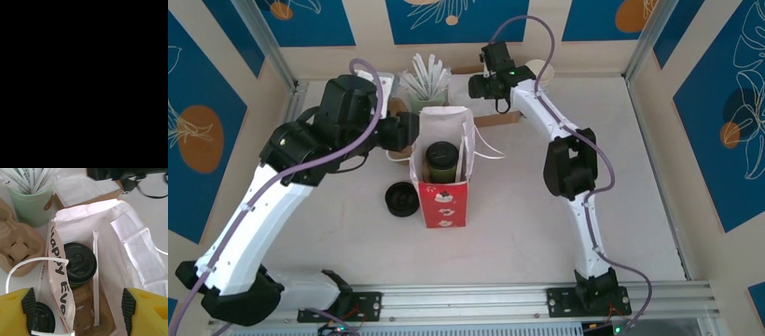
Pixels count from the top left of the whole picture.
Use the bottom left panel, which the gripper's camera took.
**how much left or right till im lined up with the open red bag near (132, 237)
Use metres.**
0.086 right

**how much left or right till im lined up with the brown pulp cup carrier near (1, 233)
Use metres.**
0.170 left

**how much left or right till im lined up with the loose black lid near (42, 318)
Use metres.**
0.075 left

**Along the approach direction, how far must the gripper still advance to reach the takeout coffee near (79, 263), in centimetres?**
21.6

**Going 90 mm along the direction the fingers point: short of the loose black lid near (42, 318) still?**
yes

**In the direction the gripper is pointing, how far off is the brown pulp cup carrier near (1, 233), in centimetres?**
27.7

